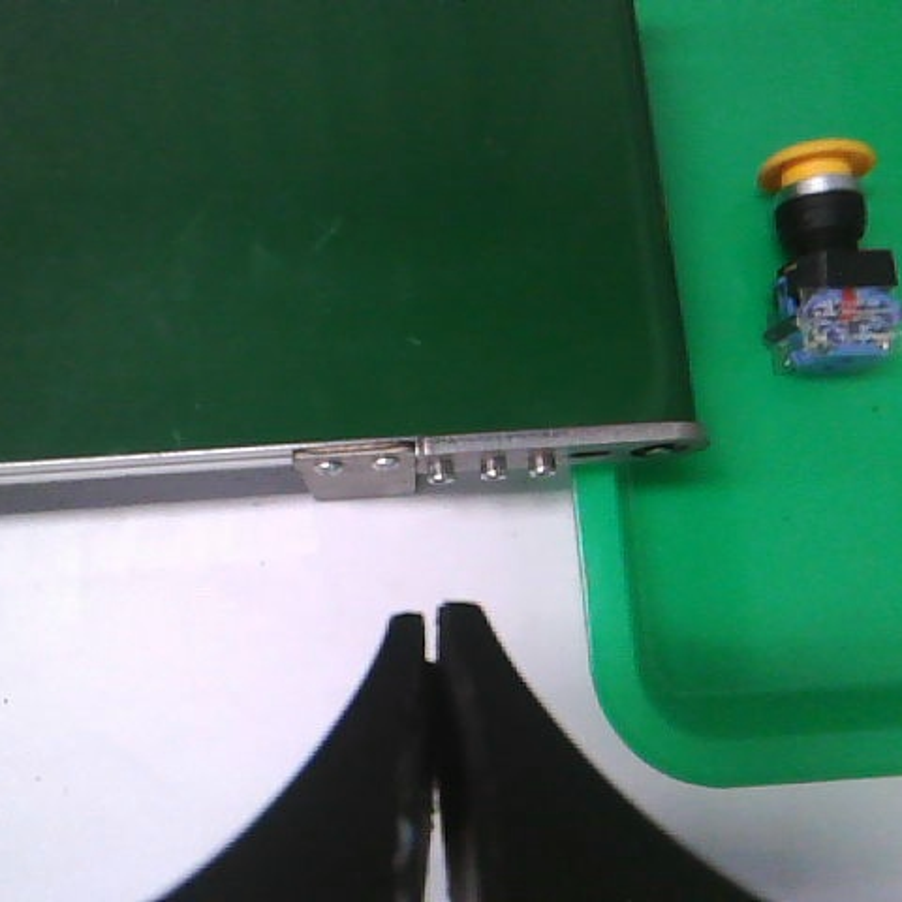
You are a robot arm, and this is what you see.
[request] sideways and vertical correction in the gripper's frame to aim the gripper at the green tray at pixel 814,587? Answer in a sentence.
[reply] Move 123 mm to the right and 86 mm down.
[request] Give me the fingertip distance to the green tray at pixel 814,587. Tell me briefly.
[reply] roughly 228 mm
